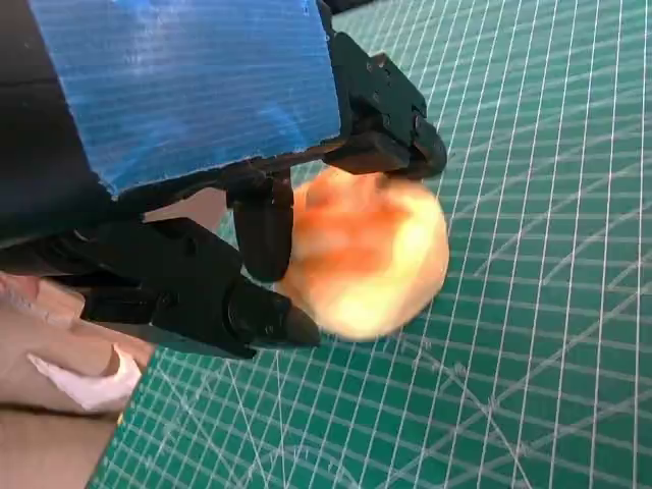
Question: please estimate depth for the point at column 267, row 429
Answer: Estimated at 17 cm.

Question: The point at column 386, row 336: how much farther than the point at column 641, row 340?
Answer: Around 4 cm deeper.

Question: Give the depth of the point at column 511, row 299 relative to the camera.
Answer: Somewhere near 15 cm.

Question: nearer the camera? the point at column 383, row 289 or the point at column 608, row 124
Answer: The point at column 383, row 289 is closer.

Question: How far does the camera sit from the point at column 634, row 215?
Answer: The camera is 14 cm from the point at column 634, row 215.

